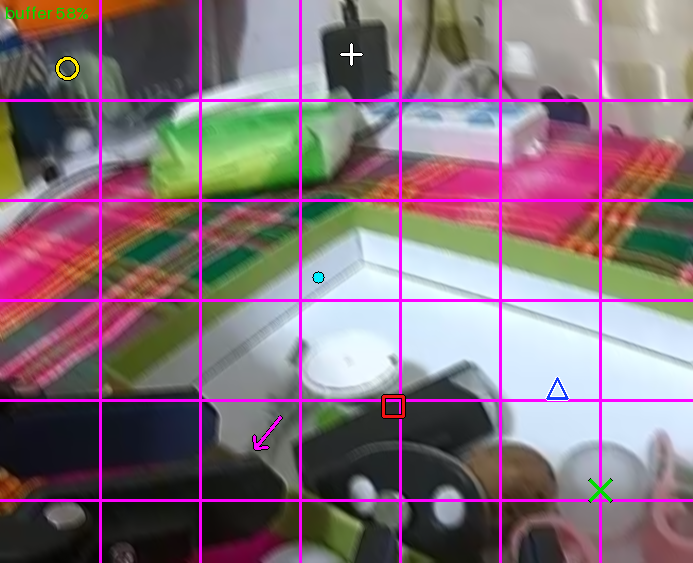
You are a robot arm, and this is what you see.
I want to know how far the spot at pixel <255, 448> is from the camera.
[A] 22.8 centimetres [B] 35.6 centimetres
A
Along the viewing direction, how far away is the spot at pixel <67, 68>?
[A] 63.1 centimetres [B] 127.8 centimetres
A
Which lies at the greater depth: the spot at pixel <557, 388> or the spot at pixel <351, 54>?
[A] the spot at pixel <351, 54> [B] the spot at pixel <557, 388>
A
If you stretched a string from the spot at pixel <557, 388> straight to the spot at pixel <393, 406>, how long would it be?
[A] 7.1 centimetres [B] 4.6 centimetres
A
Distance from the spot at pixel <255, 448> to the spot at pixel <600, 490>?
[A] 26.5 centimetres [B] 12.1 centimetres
B
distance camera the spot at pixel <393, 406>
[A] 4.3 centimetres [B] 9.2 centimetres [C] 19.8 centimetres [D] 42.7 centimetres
C
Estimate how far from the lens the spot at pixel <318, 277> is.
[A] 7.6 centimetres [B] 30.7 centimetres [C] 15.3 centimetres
B
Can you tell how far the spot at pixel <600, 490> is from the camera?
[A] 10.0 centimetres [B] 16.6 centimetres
B
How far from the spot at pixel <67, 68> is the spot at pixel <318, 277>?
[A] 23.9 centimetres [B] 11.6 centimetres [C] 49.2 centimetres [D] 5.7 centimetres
C
